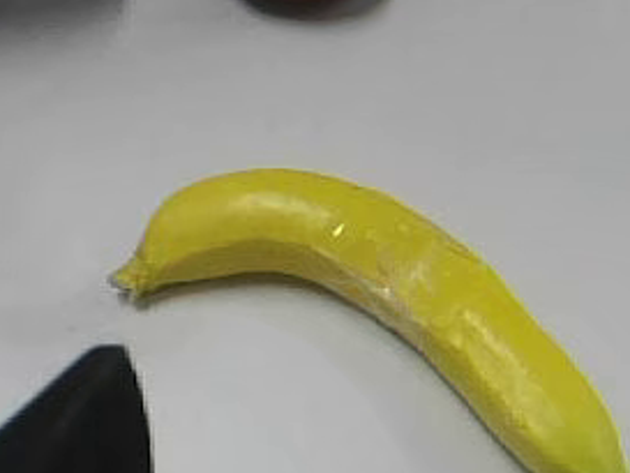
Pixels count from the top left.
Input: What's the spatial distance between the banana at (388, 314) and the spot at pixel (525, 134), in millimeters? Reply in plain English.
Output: The direct distance between the banana at (388, 314) and the spot at pixel (525, 134) works out to 96 millimeters.
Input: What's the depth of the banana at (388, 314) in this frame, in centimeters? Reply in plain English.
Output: The range from the camera to the banana at (388, 314) is 32.9 centimeters.
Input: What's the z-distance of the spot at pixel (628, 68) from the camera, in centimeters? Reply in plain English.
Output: The range from the camera to the spot at pixel (628, 68) is 39.9 centimeters.
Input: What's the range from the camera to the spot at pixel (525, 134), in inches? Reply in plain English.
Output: From the lens, the spot at pixel (525, 134) is about 15.2 inches away.
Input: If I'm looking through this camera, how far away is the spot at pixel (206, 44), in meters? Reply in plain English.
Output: The depth of the spot at pixel (206, 44) is 0.427 meters.
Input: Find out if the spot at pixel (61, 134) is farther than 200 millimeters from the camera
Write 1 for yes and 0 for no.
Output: 1
